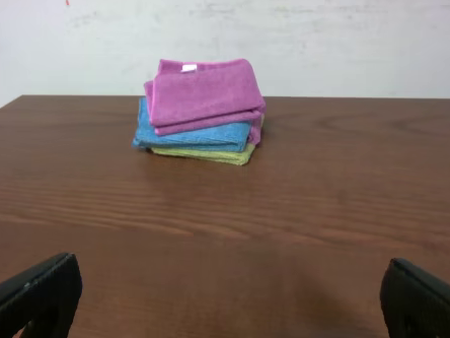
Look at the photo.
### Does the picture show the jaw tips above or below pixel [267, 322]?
above

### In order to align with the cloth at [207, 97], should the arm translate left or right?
left

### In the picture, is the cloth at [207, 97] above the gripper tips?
yes

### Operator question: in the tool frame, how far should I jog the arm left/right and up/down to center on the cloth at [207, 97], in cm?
2.7 centimetres to the left, then 4.5 centimetres down

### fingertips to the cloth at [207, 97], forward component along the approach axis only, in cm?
33.4 centimetres

